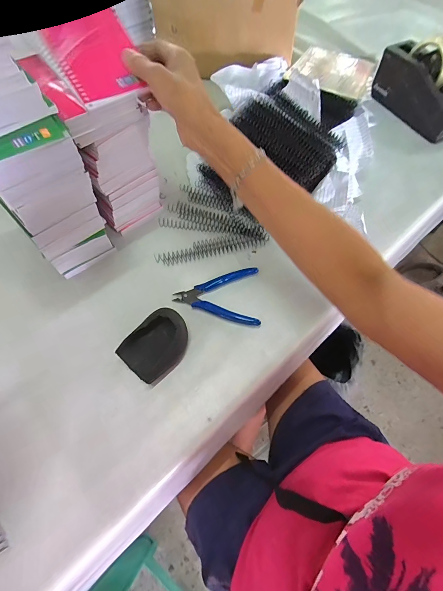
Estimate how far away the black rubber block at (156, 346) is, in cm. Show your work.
Opposite edges: (130, 370), (183, 318)
True span ≈ 9.3 cm
Apparent span = √((183 − 130)² + (370 − 318)²) = 74 px
Focal length ≈ 310 px
Distance = focal length × true span / apparent span = 310 × 9.3 / 74 = 39.0 cm
